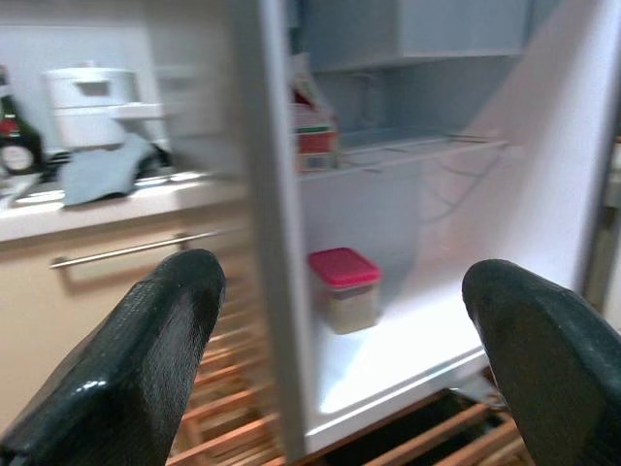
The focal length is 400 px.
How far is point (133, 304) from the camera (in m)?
0.07
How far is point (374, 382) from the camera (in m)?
0.38
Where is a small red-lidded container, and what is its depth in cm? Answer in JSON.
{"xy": [347, 279], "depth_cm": 43.0}
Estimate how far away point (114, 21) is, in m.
0.93
